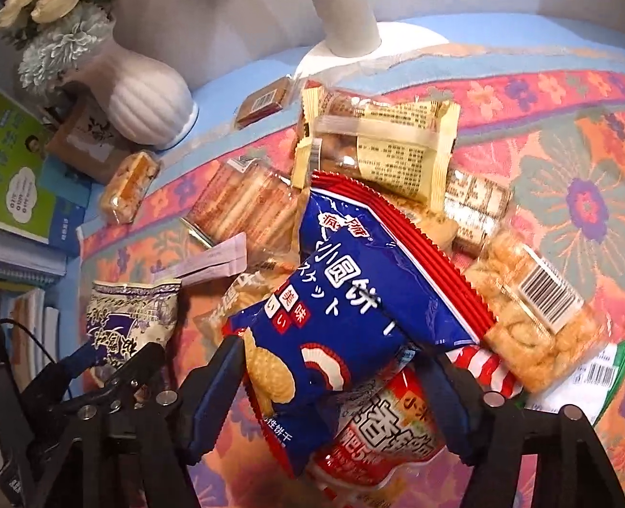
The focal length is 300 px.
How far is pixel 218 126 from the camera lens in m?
0.284

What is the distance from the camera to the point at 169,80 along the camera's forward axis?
0.247 meters

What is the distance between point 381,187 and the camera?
157 mm

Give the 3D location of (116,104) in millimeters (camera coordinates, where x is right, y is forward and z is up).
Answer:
(-199, 220, 151)

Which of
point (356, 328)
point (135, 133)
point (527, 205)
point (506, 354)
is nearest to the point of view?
point (356, 328)

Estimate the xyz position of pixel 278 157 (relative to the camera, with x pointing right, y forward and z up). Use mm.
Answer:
(-27, 221, 75)

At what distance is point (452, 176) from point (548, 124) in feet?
0.353

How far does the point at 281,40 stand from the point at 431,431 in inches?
14.96

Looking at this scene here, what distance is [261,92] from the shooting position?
245 mm

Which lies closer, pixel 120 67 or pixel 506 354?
pixel 506 354

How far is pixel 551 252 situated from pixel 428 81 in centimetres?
14.6

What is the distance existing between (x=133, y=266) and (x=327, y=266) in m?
0.244

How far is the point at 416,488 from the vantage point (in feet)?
0.435

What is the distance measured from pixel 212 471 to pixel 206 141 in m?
0.308

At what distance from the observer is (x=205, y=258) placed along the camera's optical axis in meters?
0.191

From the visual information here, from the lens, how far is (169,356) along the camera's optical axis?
0.218m

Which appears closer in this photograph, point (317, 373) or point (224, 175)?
point (317, 373)

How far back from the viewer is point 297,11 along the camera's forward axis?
0.241 meters

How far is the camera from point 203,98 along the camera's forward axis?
0.317 meters

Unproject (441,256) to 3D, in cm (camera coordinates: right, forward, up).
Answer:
(4.3, 9.2, -0.1)

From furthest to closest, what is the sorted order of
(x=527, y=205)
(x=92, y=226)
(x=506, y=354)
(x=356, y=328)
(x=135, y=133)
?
1. (x=92, y=226)
2. (x=135, y=133)
3. (x=527, y=205)
4. (x=506, y=354)
5. (x=356, y=328)

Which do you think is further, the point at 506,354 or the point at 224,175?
the point at 224,175

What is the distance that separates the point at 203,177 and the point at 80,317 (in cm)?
24.3
